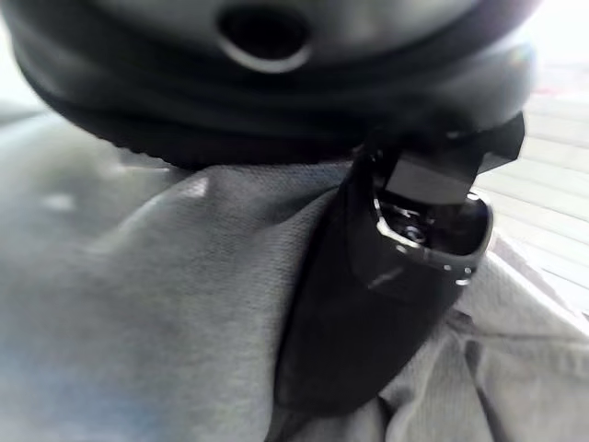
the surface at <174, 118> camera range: 6.9cm
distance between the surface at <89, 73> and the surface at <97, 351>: 6.8cm
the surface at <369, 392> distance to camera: 8.4cm
